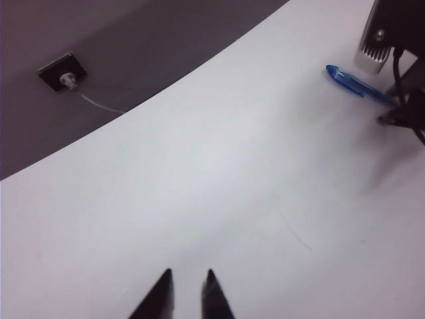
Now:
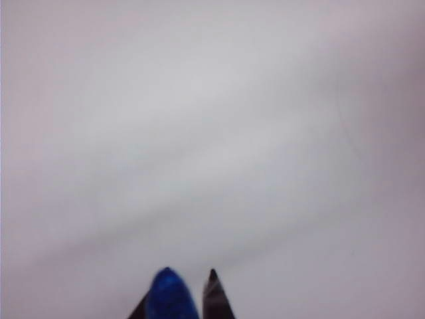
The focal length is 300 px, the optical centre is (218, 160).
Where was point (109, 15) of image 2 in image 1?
[90, 180]
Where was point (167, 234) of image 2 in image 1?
out of view
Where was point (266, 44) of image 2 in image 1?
[211, 172]
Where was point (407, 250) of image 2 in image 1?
out of view
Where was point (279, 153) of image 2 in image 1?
[241, 257]
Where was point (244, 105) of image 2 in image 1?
[203, 223]
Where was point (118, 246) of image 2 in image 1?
out of view
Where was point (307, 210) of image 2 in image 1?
[276, 304]
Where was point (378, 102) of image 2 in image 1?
[311, 196]
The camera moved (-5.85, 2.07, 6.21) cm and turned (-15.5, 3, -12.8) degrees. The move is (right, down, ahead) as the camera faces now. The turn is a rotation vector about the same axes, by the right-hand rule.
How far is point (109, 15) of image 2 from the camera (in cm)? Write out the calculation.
Same point in image 1: (90, 180)
Lens distortion: small
Without the rotation = (90, 180) rotated by (15.5, -3, 12.8) degrees = (75, 65)
Shift in y = 65 − 15 = 50 px
Pixels from centre = 65 − 160 = -95 px
Depth = (focal length × move down − pixels from centre × move ahead) / shift = (300 × 2.07 − (-95) × 6.21) / 50 = (621 − (-589.95)) / 50 = 1210.95 / 50 = 24.2 cm
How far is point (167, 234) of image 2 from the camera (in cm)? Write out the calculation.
Same point in image 1: out of view, so can't triangulate
Depth by eye ≈ 24.8 cm
